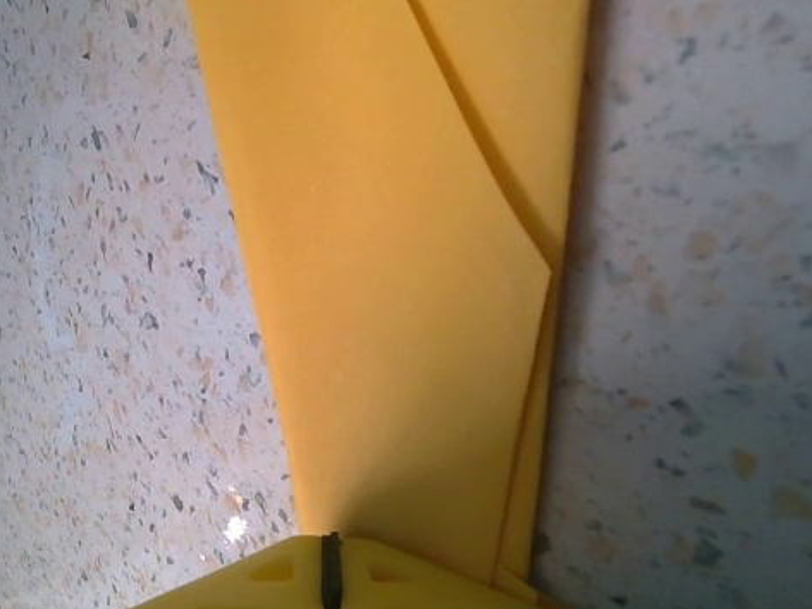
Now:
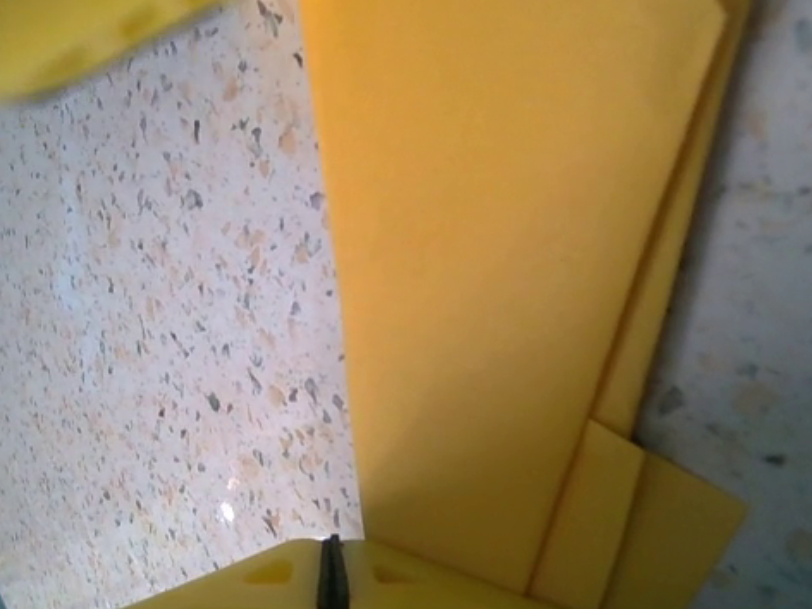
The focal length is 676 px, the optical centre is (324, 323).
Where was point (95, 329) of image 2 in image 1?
[68, 423]
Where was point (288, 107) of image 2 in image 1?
[227, 255]
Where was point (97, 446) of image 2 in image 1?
[73, 530]
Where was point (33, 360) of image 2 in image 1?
[10, 443]
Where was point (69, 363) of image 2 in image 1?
[45, 451]
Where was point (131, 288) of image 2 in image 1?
[99, 390]
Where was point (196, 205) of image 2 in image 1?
[153, 326]
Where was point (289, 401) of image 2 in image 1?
[243, 510]
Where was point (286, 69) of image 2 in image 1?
[223, 223]
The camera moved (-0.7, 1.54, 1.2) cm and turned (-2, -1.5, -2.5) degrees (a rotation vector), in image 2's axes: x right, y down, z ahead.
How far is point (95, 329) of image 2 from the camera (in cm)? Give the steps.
In image 1: (68, 423)
Lens distortion: small
Without the rotation = (68, 423) rotated by (2, 1.5, 2.5) degrees = (86, 387)
Parallax in y = 387 - 329 = 58 px
Pixels from centre = 387 - 323 = 64 px
Depth = (focal length * move down - pixels from centre * move ahead) / parallax = (676 * 1.54 - 64 * 1.2) / 58 = (1041.04 - 76.8) / 58 = 964.24 / 58 = 16.6 cm
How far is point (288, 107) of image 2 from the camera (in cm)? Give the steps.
In image 1: (227, 255)
Lens distortion: small
Without the rotation = (227, 255) rotated by (2, 1.5, 2.5) degrees = (248, 228)
Parallax in y = 228 - 107 = 121 px
Pixels from centre = 228 - 323 = -95 px
Depth = (focal length * move down - pixels from centre * move ahead) / parallax = (676 * 1.54 - (-95) * 1.2) / 121 = (1041.04 - (-114)) / 121 = 1155.04 / 121 = 9.5 cm
